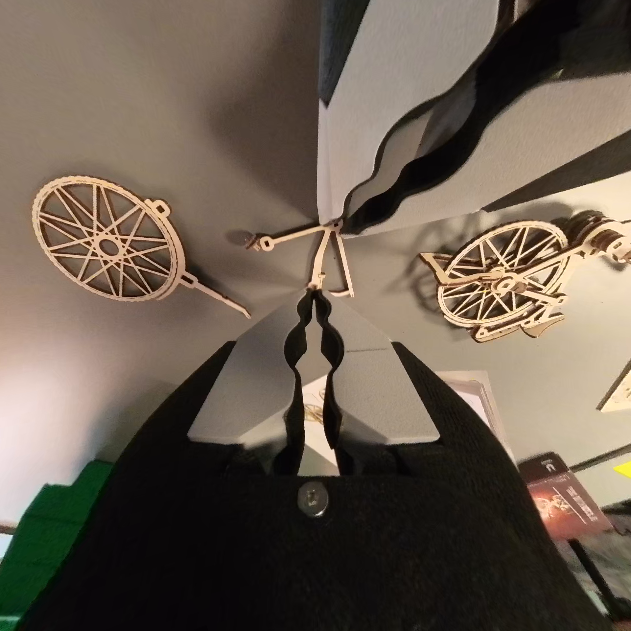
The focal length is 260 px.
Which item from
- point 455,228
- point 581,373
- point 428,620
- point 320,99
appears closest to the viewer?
point 428,620

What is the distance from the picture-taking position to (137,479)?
0.187 feet

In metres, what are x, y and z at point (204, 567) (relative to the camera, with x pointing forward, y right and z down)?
(0.042, -0.018, 0.040)

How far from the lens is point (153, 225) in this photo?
135 millimetres

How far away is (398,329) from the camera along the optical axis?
182mm

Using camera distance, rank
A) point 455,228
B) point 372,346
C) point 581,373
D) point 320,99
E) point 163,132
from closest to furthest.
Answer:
point 320,99, point 372,346, point 163,132, point 455,228, point 581,373

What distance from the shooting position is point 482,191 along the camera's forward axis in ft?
0.273

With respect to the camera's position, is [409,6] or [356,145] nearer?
[409,6]

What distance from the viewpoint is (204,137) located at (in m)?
0.116

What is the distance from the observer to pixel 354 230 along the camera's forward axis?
0.121 metres

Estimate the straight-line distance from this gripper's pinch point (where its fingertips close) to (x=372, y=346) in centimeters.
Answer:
6.8

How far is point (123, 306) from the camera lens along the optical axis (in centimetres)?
16.2

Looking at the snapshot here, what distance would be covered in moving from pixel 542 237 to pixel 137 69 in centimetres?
19.5

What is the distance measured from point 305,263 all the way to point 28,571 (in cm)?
28.5

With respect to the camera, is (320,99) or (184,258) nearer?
(320,99)

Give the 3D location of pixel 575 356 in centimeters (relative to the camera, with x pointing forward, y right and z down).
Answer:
(20.5, 20.1, 3.2)

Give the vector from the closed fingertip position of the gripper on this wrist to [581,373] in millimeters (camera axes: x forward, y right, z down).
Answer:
(63, 217, 61)

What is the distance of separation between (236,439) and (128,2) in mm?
150

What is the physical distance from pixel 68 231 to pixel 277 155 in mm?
114

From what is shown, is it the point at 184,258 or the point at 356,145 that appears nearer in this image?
the point at 356,145

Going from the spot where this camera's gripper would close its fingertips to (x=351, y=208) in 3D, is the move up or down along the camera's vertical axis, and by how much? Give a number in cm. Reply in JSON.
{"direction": "up", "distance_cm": 4.2}

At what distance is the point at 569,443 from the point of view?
0.914 ft

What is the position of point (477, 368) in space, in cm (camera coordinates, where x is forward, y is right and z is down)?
(20.8, 12.8, 4.2)

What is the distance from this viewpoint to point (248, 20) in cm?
9.7

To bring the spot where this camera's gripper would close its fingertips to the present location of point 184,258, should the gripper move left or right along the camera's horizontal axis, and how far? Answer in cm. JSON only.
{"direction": "left", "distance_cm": 7.2}

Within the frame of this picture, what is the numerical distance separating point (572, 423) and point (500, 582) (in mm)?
316

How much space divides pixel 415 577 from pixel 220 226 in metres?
0.146
